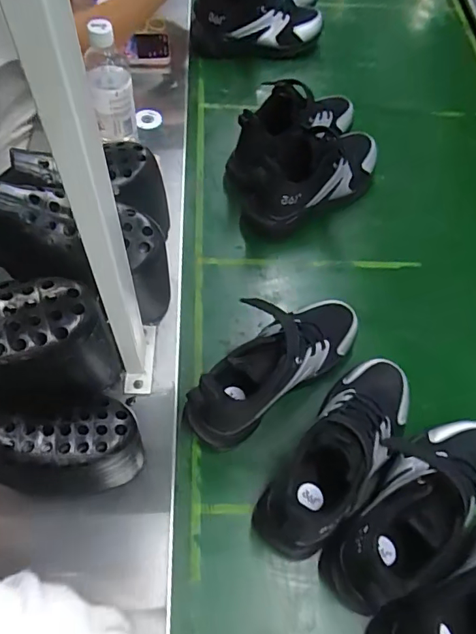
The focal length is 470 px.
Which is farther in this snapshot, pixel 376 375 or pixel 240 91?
pixel 240 91

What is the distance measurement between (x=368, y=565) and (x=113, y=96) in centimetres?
60.6

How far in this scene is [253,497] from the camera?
510mm

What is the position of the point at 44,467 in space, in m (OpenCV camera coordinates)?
(-0.167, 0.130, 0.398)

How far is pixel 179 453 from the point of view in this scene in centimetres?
52.1

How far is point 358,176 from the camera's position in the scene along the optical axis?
0.714 m

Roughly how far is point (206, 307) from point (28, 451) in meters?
0.301

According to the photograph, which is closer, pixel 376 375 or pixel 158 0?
pixel 376 375

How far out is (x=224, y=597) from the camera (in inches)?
18.06

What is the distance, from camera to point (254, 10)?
82.5 centimetres

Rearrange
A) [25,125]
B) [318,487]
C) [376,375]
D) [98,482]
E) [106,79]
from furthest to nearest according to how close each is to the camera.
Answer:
[25,125] > [106,79] > [376,375] > [318,487] > [98,482]

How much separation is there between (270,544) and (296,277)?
0.345 metres

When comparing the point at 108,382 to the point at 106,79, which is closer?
the point at 108,382

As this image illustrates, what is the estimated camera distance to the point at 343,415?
1.552ft

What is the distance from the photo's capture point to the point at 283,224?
673mm

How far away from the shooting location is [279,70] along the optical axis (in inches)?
34.46

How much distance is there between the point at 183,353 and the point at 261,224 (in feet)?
0.720

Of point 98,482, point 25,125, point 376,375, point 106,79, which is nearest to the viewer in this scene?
point 98,482

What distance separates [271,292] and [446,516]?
34.3cm

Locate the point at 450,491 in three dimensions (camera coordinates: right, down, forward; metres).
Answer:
(0.191, 0.157, 0.425)

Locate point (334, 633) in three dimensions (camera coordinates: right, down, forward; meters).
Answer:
(0.095, 0.310, 0.453)

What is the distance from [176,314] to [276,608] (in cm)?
34.5

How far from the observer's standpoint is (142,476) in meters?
1.233
